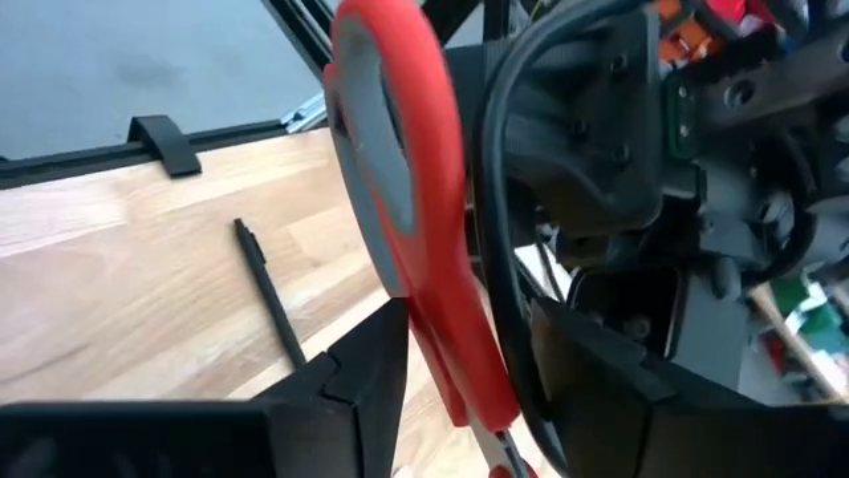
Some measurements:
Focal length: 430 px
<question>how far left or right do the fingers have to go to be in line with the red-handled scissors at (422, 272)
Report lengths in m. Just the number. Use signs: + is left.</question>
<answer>0.011</answer>
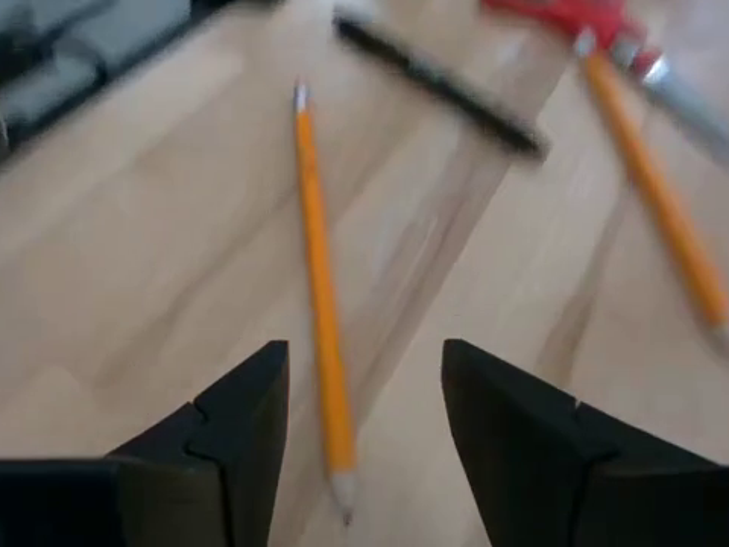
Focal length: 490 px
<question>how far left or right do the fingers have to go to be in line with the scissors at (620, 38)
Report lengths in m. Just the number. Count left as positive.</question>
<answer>-0.151</answer>
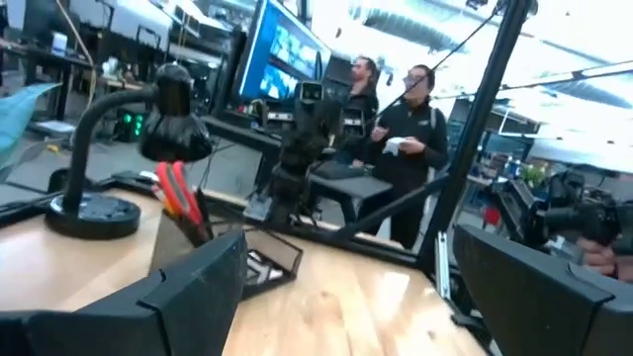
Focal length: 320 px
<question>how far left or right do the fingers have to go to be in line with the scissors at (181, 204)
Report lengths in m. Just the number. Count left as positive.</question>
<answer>0.181</answer>
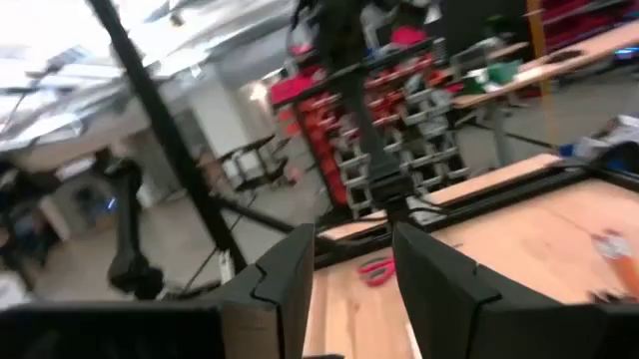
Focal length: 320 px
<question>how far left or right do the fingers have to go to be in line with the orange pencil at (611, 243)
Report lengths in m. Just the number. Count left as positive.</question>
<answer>-0.219</answer>
